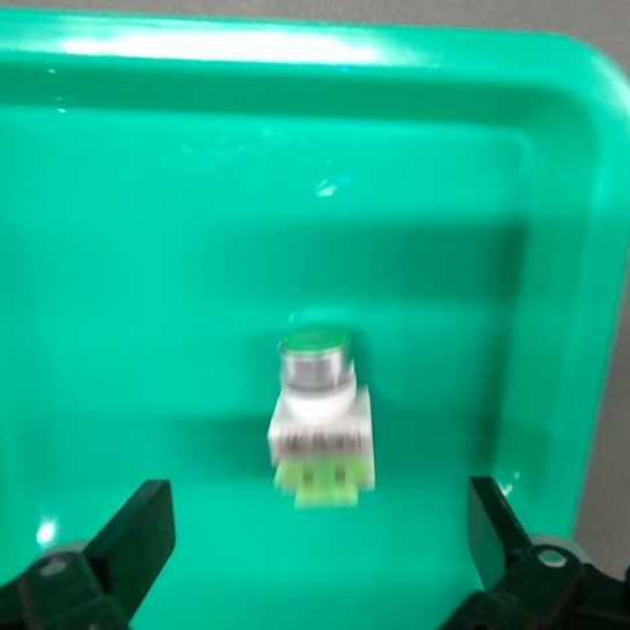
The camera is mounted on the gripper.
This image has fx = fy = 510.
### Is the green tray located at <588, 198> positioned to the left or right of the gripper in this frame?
Right.

